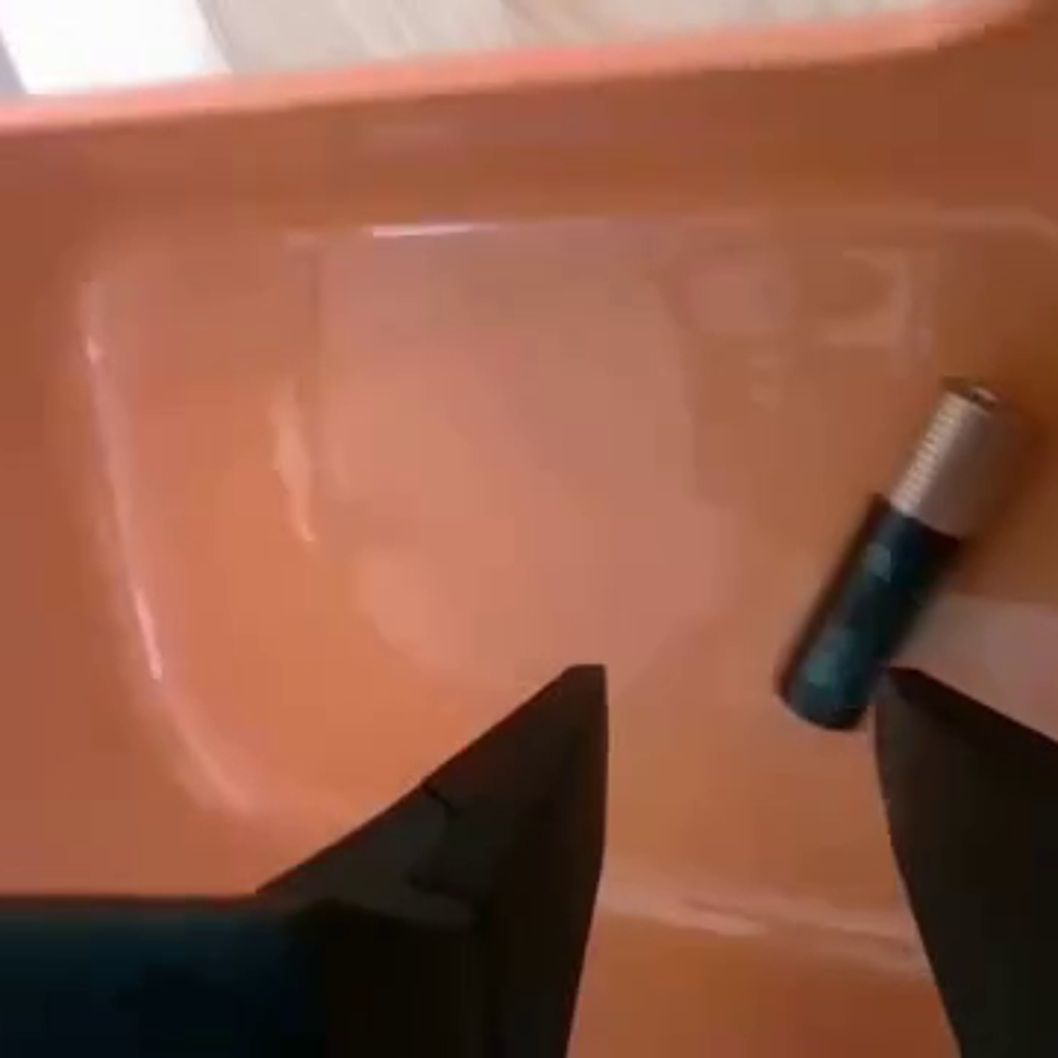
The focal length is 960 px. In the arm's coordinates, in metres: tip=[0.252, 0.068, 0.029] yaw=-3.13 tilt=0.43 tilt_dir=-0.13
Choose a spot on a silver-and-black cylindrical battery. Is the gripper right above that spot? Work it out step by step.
Silver-and-black cylindrical battery: at (927, 515)
Going straight down, the gripper lands at: (812, 616)
Gap right in the image ≈ 0.014 m
Gap up in the image ≈ 0.016 m
Image right, in the arm's axes = (cos(yaw), sin(yaw)) = (cos(-3.13), sin(-3.13)) = (-1.000, -0.012)
Image up, in the arm's axes = (-sin(yaw), cos(yaw)) = (0.012, -1.000)
Move = gap right × image right + gap up × image up = 0.014 × (-1.000, -0.012) + 0.016 × (0.012, -1.000) = (-0.014, -0.016) m
New position = tip + move = (0.252, 0.068) + (-0.014, -0.016) = (0.238, 0.052) m
Length of the move = √((-0.014)² + (-0.016)²) = 0.021 m
Lined up (within 0.02 m)? 0.021 ≥ 0.02, so no
